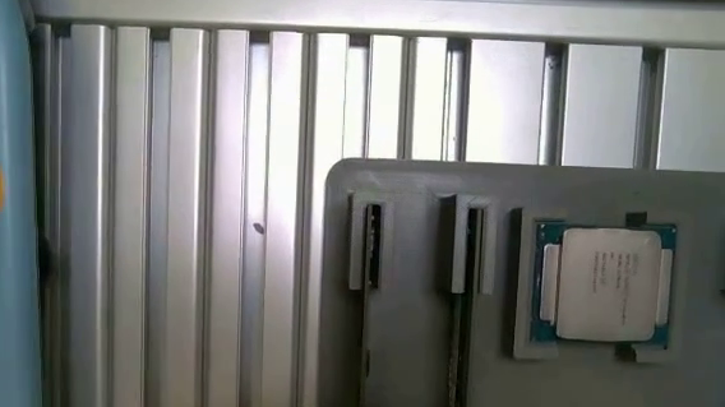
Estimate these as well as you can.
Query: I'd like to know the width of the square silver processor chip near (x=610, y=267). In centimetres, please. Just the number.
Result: 3.8
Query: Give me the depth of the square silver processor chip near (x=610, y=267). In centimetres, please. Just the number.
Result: 18.6
